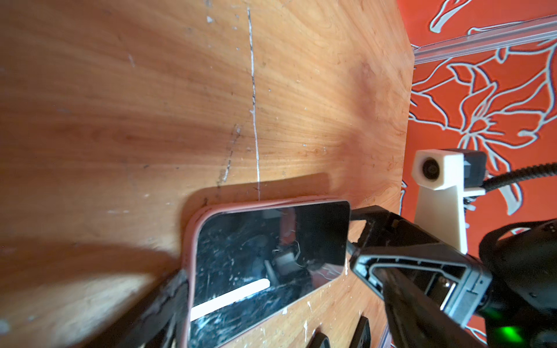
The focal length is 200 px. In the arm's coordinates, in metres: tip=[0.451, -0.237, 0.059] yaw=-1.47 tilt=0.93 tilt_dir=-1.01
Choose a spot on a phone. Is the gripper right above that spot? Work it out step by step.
Phone: pixel (269, 249)
Where the gripper would land: (243, 259)
Error right in the image ≈ 0.020 m
Error up in the image ≈ -0.002 m
Image right, in the arm's axes = (cos(yaw), sin(yaw)) = (cos(-1.47), sin(-1.47)) = (0.101, -0.995)
Image up, in the arm's axes = (-sin(yaw), cos(yaw)) = (0.995, 0.101)
Move = error right × image right + error up × image up = 0.020 × (0.101, -0.995) + (-0.002) × (0.995, 0.101) = (0.000, -0.020) m
Goal = tip + move = (0.451, -0.237) + (0.000, -0.020) = (0.451, -0.257) m
Length of the move = √(0.000² + (-0.020)²) = 0.02000 m
Lined up (within 0.02 m)? 0.02000 ≥ 0.02, so no
